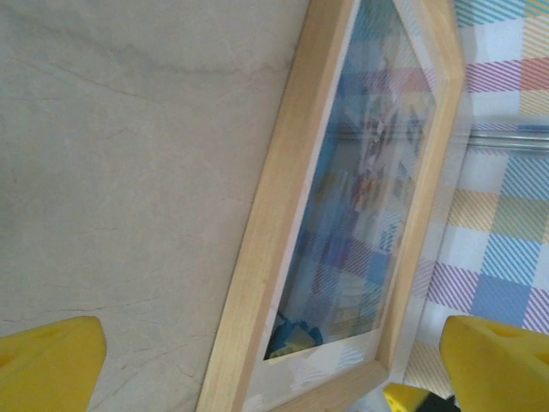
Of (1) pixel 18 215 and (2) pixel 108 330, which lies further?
(2) pixel 108 330

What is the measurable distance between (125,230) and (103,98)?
54mm

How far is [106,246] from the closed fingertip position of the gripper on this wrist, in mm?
85

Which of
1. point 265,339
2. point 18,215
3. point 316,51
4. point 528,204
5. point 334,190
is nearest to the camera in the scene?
point 18,215

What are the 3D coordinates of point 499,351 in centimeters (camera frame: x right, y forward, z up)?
(4.9, 7.1, -3.1)

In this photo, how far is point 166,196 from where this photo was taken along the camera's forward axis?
6.19 inches

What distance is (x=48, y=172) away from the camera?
0.118 metres

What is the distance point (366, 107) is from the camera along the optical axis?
0.293 meters

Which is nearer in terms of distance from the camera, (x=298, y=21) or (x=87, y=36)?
(x=87, y=36)

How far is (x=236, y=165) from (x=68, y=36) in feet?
0.318

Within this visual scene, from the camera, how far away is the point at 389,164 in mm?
365

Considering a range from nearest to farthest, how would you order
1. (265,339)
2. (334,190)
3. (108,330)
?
(108,330)
(265,339)
(334,190)

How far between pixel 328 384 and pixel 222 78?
31.0cm

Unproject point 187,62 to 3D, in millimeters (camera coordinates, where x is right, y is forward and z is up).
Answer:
(-37, 153, 66)

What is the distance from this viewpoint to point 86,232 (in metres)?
0.132

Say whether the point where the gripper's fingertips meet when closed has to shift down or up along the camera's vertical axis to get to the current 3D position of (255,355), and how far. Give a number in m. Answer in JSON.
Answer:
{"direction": "down", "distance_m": 0.054}

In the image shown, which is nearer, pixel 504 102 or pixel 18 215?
pixel 18 215

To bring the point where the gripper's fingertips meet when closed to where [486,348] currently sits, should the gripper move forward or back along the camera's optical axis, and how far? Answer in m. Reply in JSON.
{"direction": "back", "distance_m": 0.018}

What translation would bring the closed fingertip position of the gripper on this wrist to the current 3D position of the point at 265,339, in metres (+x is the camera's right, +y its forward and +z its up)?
(-0.004, 0.139, -0.056)

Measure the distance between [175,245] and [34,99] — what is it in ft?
0.276

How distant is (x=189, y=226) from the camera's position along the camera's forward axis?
0.171 meters

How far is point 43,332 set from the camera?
0.080 m

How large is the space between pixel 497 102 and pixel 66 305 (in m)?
0.758

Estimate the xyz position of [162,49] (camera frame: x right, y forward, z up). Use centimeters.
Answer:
(-4.5, 14.2, 6.7)

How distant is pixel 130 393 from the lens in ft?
0.530

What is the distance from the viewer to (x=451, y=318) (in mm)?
89

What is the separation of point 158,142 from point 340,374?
33.3 cm
